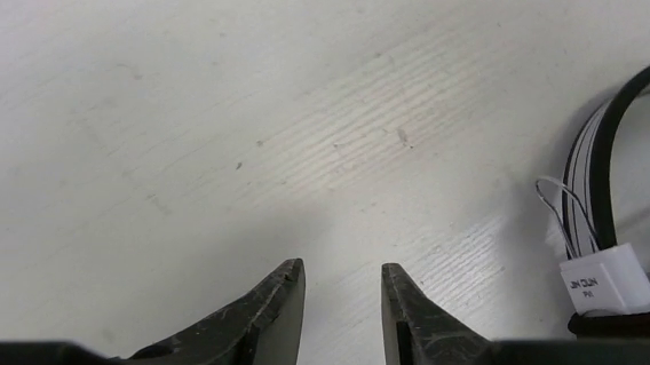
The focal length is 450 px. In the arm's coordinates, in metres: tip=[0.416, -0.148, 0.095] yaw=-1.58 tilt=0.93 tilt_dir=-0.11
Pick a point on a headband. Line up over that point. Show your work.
Headband: at (601, 137)
Where the gripper would land: (327, 261)
Gap right in the picture ≈ 0.123 m
Gap up in the picture ≈ 0.057 m
Picture right, in the arm's axes = (cos(yaw), sin(yaw)) = (cos(-1.58), sin(-1.58)) = (-0.009, -1.000)
Picture up, in the arm's axes = (-sin(yaw), cos(yaw)) = (1.000, -0.009)
Move = gap right * picture right + gap up * picture up = 0.123 * (-0.009, -1.000) + 0.057 * (1.000, -0.009) = (0.056, -0.124) m
Target = tip + move = (0.416, -0.148) + (0.056, -0.124) = (0.472, -0.272) m
Length of the move = sqrt(0.056^2 + (-0.124)^2) = 0.136 m
Lined up before moving (within 0.02 m)? 0.136 >= 0.02, so no
